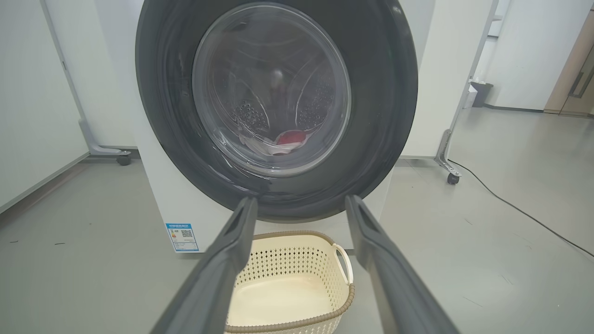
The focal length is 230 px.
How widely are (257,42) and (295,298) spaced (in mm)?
583

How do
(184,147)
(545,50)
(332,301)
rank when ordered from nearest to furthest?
(184,147) → (332,301) → (545,50)

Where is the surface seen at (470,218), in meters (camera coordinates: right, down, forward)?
(0.695, 0.151, 0.908)

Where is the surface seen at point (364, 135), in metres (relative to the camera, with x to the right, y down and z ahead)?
(0.127, -0.088, 0.439)

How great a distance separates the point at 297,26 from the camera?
15.28 inches

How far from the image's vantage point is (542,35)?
8.200ft

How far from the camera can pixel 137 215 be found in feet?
2.705

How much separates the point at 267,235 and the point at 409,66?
0.453m

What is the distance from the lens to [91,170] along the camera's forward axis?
109.2 cm

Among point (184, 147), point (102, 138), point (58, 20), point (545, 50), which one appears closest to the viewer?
point (184, 147)

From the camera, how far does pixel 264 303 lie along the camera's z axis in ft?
1.845

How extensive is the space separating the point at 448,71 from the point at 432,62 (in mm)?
94

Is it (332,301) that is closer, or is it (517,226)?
(332,301)

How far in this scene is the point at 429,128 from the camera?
116.5 centimetres

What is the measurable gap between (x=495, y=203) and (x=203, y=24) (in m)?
1.294

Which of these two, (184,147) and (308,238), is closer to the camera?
(184,147)

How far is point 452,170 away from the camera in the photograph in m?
1.169

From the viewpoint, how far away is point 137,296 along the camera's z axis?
56.0cm

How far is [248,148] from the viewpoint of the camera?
51.8cm

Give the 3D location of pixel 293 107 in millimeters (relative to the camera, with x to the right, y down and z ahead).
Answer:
(-8, -163, 509)

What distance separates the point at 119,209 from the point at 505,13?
4.040 meters

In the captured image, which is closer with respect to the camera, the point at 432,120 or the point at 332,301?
the point at 332,301

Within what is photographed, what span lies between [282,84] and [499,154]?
5.910ft
